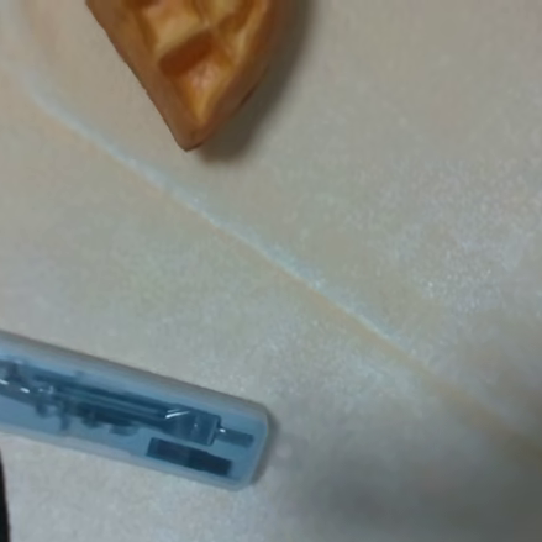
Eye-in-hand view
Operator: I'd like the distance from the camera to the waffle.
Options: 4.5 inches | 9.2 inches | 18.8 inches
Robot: 9.2 inches
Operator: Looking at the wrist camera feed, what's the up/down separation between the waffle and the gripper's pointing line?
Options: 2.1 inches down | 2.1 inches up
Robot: 2.1 inches up
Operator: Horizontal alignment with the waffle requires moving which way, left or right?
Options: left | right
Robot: left
